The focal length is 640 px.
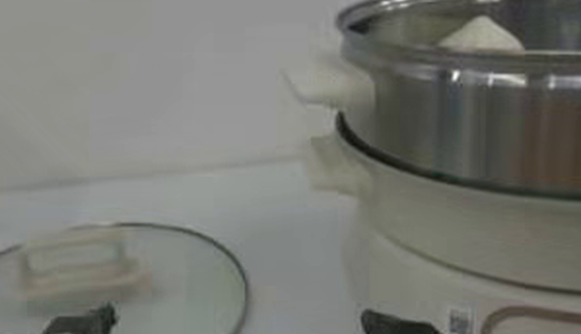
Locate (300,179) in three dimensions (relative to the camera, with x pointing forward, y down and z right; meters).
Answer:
(0.741, 0.014, 0.009)

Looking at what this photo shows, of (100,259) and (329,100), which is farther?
(100,259)

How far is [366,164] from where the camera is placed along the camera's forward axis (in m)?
0.409

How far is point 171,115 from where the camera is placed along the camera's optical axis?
76.0 centimetres

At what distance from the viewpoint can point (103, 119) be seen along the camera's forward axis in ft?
2.469

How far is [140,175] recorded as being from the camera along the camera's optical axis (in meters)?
0.778

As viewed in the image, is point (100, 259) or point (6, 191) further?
point (6, 191)

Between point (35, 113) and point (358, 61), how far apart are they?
0.490 m

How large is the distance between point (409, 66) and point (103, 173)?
519 millimetres

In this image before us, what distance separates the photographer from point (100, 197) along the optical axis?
28.84 inches

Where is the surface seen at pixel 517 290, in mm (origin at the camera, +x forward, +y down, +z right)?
(373, 69, 125)

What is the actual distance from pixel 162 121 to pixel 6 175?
0.210m

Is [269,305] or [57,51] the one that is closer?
[269,305]

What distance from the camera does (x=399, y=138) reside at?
380 mm

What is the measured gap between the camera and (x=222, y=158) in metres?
0.786

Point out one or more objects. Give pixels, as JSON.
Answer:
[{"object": "cover", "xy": [80, 307]}]

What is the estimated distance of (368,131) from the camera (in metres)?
0.406

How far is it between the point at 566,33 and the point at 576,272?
0.819ft
